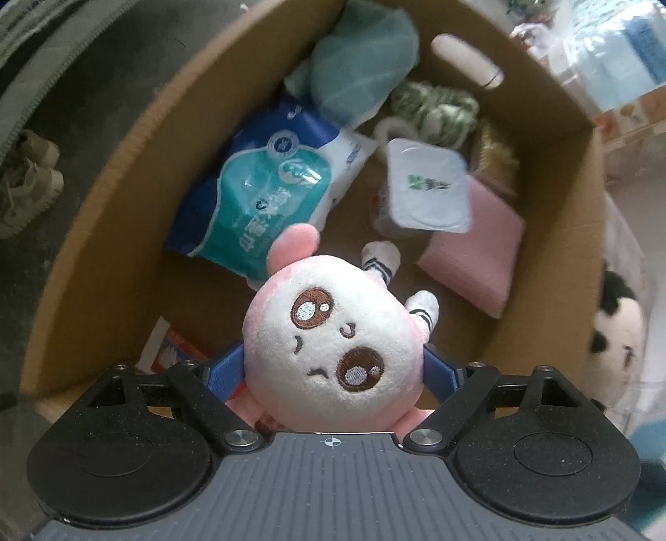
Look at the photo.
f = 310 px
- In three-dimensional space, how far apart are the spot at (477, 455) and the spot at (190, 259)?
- Roughly 20 cm
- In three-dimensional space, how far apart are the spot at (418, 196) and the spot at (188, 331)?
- Roughly 18 cm
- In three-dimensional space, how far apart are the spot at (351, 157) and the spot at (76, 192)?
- Roughly 66 cm
